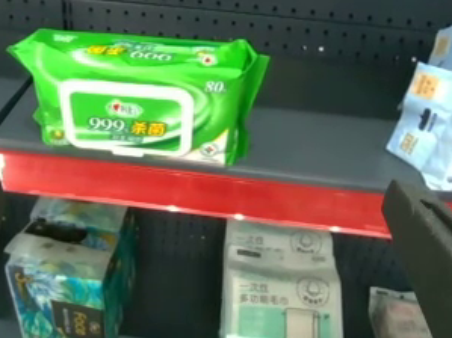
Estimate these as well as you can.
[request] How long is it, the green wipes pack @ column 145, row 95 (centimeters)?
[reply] The estimated length of the green wipes pack @ column 145, row 95 is 18.6 centimetres.
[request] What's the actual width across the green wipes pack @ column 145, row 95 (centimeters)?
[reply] To grasp the green wipes pack @ column 145, row 95, the gripper must open about 10.3 centimetres.
